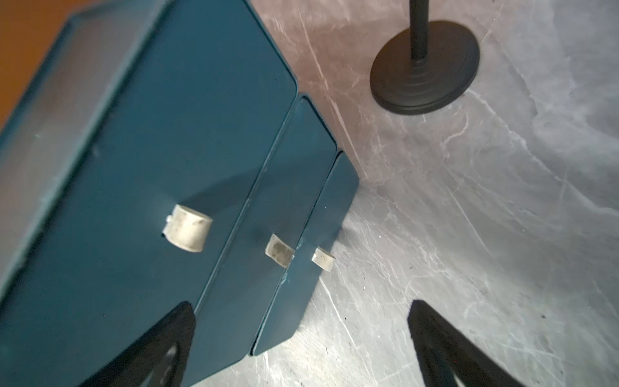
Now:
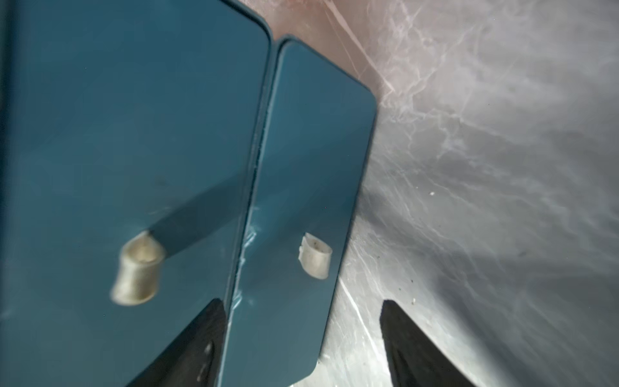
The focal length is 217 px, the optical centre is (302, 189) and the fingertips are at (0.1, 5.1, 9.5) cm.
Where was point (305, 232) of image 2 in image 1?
[317, 245]
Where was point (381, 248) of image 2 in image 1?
[349, 260]
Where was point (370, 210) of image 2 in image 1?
[345, 238]
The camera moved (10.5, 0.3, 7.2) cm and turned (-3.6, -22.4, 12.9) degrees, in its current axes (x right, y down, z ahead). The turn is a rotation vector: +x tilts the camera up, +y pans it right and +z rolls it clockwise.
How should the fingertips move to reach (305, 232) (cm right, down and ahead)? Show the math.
Match in image 1: (317, 245)
Lens distortion: small
With the camera's turn undone = (317, 245) rotated by (3.6, 22.4, -12.9) degrees = (421, 221)
Disparity in x = 421 − 305 = 116 px
Pixels from centre = 421 − 302 = 119 px
Depth = (focal length × move right − pixels from centre × move ahead) / disparity = (217 × 10.5 − 119 × 7.2) / 116 = (2278.5 − 856.8) / 116 = 1421.7 / 116 = 12.3 cm
Right of the camera = (x − centre x) × depth / focal length = (305 − 302) × 12.3 / 217 = 0.2 cm
Down from the camera = (y − centre y) × depth / focal length = (232 − 189) × 12.3 / 217 = 2.4 cm
Offset = (right, down, depth) − fingertips = (0.2, 2.4, 12.3) − (0.1, 5.1, 9.5) = (0.1, -2.7, 2.8) cm
If I closed now, would that point be between the fingertips? no
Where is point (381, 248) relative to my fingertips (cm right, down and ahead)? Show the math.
Match in image 1: (349, 260)
Lens distortion: small
With the camera's turn undone = (349, 260) rotated by (3.6, 22.4, -12.9) degrees = (466, 233)
Disparity in x = 466 − 381 = 85 px
Pixels from centre = 466 − 302 = 164 px
Depth = (focal length × move right − pixels from centre × move ahead) / disparity = (217 × 10.5 − 164 × 7.2) / 85 = (2278.5 − 1180.8) / 85 = 1097.7 / 85 = 12.9 cm
Right of the camera ≈ 4.7 cm
Down from the camera ≈ 3.3 cm
Offset = (right, down, depth) − fingertips = (4.7, 3.3, 12.9) − (0.1, 5.1, 9.5) = (4.6, -1.8, 3.4) cm
If I closed now, would that point be between the fingertips? no
